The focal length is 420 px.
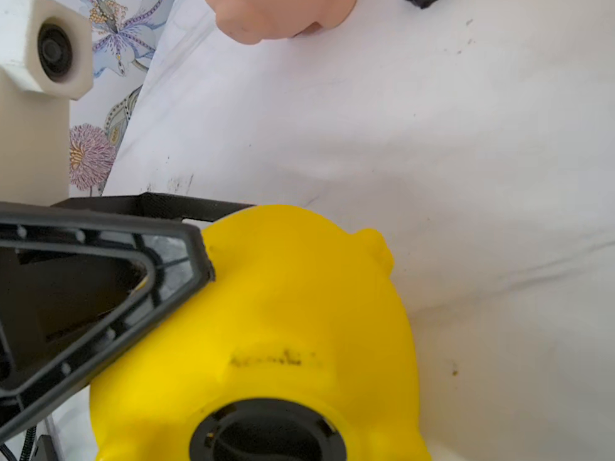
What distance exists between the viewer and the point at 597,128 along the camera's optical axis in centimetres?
15.3

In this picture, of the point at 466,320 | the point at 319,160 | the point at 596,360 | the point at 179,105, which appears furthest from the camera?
the point at 179,105

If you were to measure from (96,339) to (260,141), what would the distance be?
0.712ft

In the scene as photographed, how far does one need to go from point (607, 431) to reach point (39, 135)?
20.5 cm

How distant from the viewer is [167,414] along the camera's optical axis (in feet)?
0.327

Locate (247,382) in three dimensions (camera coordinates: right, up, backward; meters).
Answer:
(-0.015, -0.033, -0.095)

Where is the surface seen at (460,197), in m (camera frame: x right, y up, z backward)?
(0.060, 0.011, -0.178)

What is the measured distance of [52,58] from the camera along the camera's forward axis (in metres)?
0.151

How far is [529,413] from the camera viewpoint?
0.134m

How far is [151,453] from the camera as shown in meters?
0.100

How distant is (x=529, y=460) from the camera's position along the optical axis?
5.10 inches

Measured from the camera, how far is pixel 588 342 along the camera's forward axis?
131 millimetres

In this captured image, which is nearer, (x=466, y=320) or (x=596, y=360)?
(x=596, y=360)

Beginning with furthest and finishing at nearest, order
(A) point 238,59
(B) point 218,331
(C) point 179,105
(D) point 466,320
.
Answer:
(C) point 179,105 → (A) point 238,59 → (D) point 466,320 → (B) point 218,331

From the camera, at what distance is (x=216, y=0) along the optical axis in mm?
265

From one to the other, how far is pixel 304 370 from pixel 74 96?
0.451 ft

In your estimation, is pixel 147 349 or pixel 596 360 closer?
pixel 147 349

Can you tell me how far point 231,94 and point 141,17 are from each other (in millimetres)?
397

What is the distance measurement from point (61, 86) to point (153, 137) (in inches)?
13.61

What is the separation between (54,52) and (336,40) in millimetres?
175

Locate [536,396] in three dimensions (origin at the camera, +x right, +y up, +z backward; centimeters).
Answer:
(7.0, -4.8, -13.5)

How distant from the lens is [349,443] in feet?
0.341
